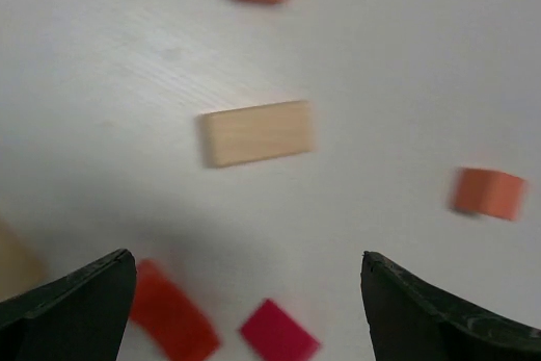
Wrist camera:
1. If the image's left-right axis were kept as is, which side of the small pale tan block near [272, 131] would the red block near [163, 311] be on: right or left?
left
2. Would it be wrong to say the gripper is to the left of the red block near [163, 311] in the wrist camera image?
yes
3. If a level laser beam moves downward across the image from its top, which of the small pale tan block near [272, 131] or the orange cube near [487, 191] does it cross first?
the small pale tan block
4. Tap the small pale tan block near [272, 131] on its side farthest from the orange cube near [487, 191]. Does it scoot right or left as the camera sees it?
right
